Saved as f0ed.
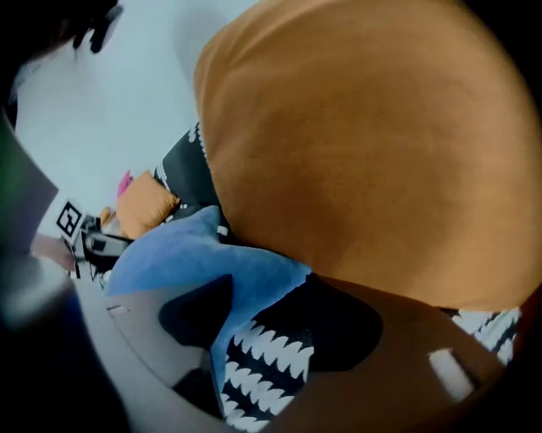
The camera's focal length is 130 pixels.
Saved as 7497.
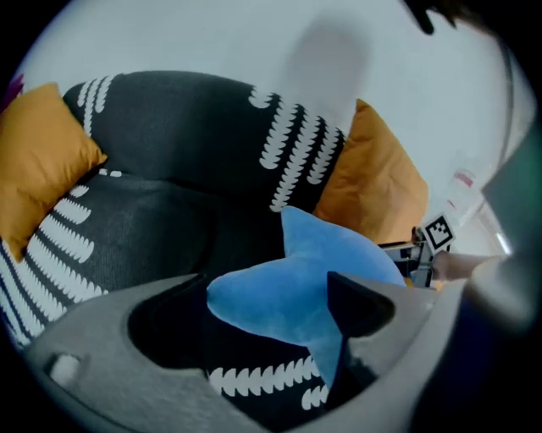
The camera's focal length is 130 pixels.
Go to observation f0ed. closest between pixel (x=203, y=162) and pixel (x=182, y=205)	pixel (x=203, y=162)
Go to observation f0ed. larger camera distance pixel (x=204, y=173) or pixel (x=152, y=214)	pixel (x=152, y=214)
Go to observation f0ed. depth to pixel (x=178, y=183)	0.526 m
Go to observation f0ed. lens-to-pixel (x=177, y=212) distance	0.615 m
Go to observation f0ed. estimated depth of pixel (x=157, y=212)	0.596 m
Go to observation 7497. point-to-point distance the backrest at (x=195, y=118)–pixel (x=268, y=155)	0.185 m
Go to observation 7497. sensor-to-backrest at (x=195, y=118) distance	0.217 m
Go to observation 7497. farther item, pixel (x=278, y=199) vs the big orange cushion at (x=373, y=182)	pixel (x=278, y=199)
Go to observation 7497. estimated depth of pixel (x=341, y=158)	0.276 m
